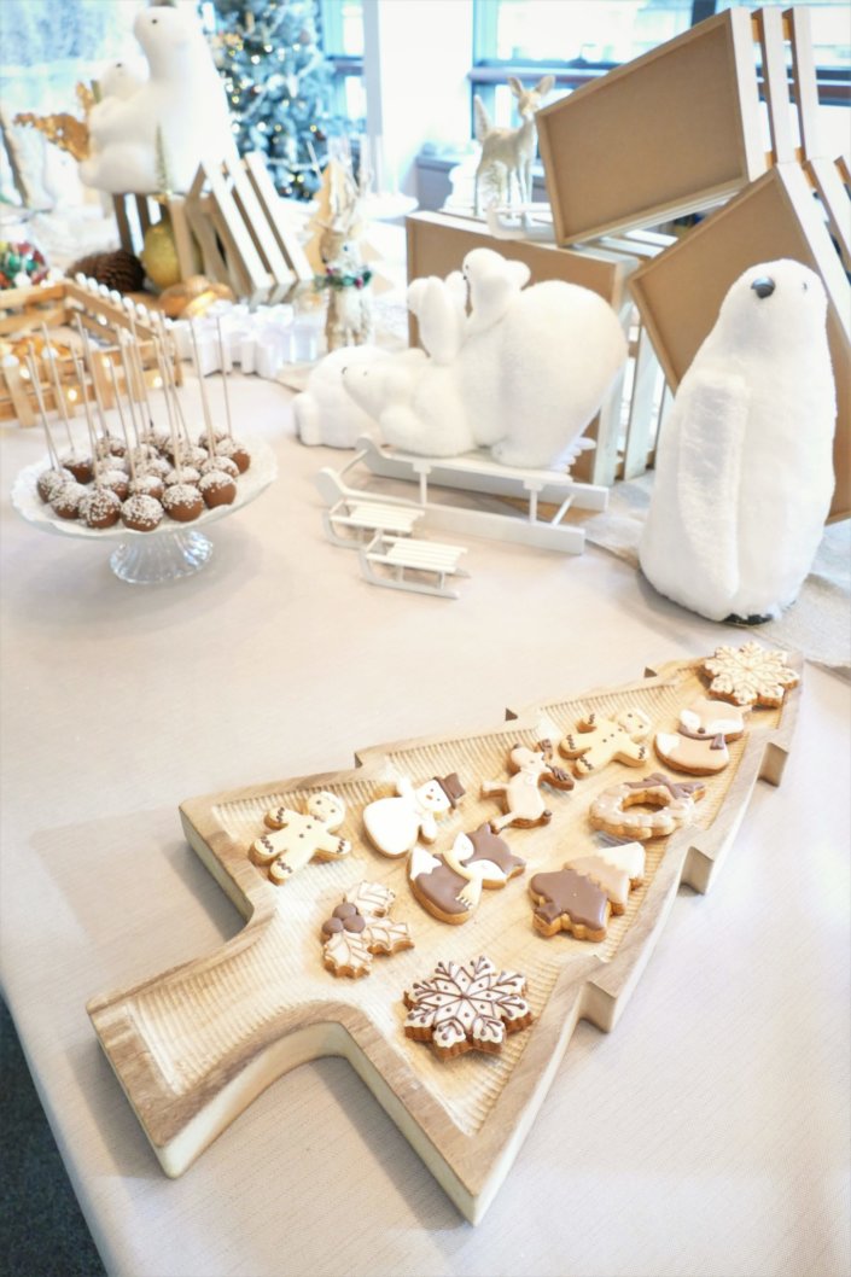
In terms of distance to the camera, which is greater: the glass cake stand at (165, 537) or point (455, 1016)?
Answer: glass cake stand at (165, 537)
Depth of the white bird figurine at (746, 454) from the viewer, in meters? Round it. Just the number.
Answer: 1.15
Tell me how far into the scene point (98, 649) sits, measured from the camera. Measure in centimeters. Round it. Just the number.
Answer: 120
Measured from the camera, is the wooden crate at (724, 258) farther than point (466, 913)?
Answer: Yes.
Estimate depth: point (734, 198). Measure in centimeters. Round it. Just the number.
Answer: 123
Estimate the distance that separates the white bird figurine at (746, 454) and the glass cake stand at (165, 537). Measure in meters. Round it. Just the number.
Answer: 0.60
